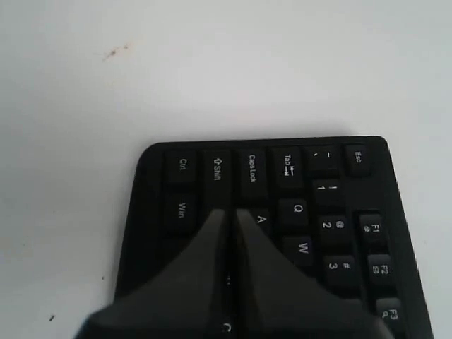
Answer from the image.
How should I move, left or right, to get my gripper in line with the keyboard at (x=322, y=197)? right
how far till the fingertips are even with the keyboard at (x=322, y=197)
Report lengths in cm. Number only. 6.0
